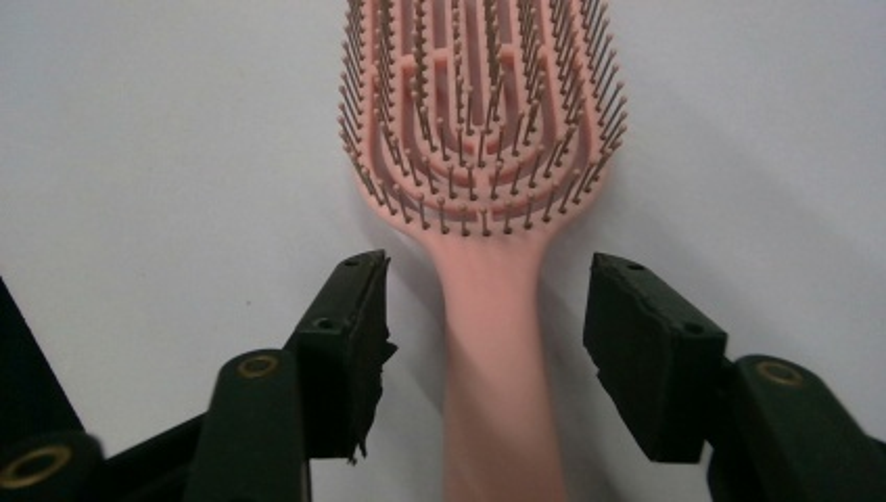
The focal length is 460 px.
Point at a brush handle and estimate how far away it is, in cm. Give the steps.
Pixel: (502, 446)
Edges: (448, 374), (544, 369)
Span in the image = sqrt((544 - 448)^2 + (374 - 369)^2) = 96 px
Real span: about 2.1 cm
Depth = focal length * real span / span in the image = 460 * 2.1 / 96 = 10.1 cm
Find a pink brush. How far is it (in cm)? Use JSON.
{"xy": [483, 113], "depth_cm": 11.9}
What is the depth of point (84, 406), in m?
0.119
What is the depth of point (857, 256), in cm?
11.4
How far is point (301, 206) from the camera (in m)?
0.130
